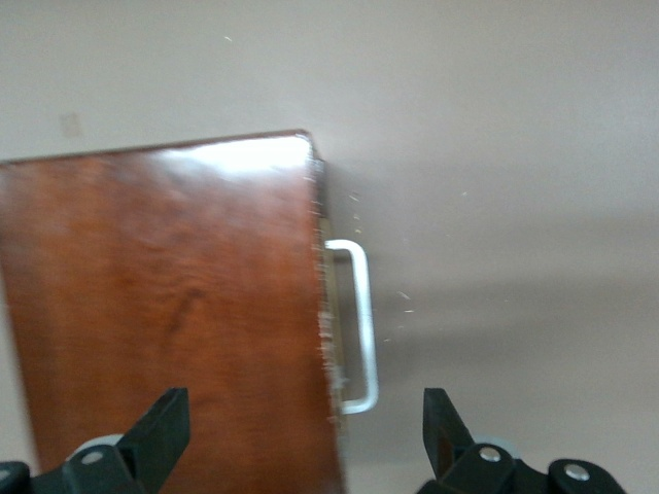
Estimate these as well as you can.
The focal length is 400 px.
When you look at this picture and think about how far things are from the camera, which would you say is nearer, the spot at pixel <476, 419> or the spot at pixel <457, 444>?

The spot at pixel <457, 444>.

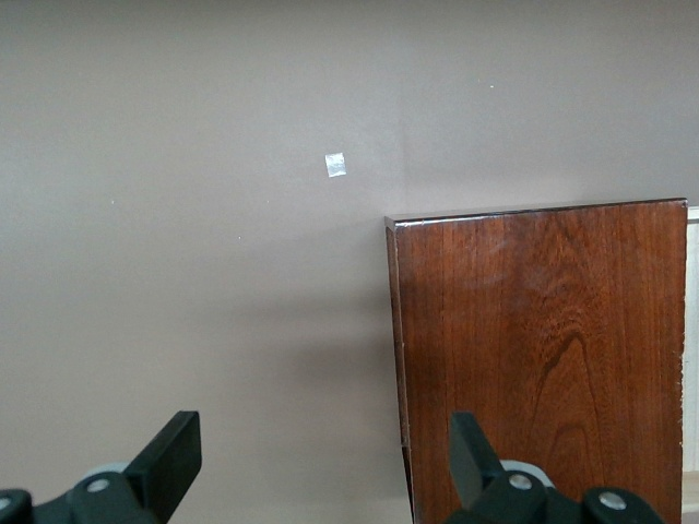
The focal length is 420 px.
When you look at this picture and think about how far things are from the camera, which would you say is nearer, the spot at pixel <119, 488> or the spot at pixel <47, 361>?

The spot at pixel <119, 488>.

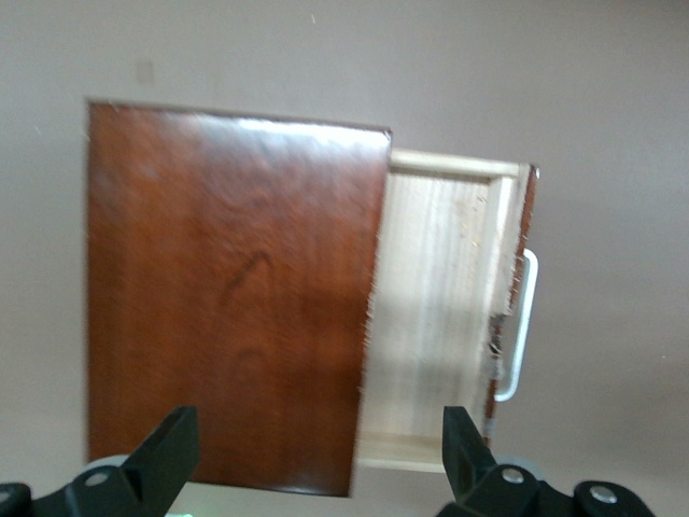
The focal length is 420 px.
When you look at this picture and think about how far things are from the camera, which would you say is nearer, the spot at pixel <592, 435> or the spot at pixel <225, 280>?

The spot at pixel <225, 280>.

